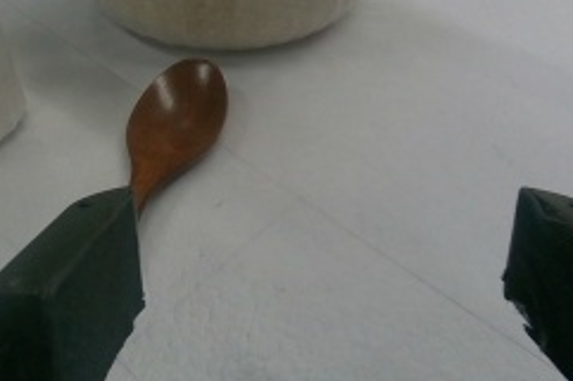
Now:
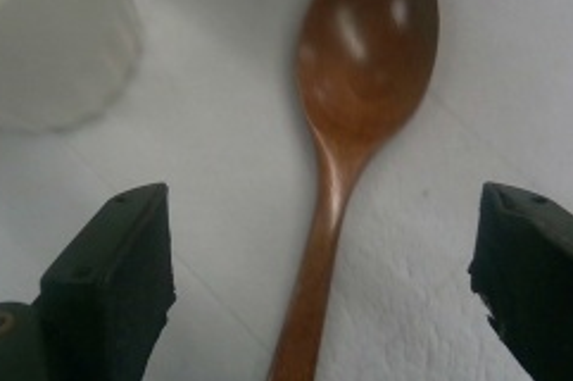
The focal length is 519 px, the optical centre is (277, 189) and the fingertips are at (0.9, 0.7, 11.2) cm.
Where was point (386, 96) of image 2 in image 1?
[189, 146]
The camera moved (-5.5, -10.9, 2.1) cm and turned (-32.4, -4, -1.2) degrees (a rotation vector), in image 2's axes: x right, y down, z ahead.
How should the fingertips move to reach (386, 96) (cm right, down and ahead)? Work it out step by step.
Same point in image 1: (189, 146)
Lens distortion: small
With the camera's turn undone = (189, 146) rotated by (32.4, 4, 1.2) degrees = (215, -204)
Shift in y = -204 - 96 = -300 px
Pixels from centre = -204 - 189 = -393 px
Depth = (focal length × move down - pixels from centre × move ahead) / shift = (519 × (-10.9) - (-393) × 2.1) / (-300) = (-5657.1 - (-825.3)) / (-300) = -4831.8 / (-300) = 16.1 cm
Right of the camera = (x - centre x) × depth / focal length = (386 - 277) × 16.1 / 519 = 3.4 cm
Down from the camera = (y - centre y) × depth / focal length = (96 - 189) × 16.1 / 519 = -2.9 cm
Offset = (right, down, depth) - fingertips = (3.4, -2.9, 16.1) - (0.9, 0.7, 11.2) = (2.5, -3.6, 4.9) cm
Between the fingers? no
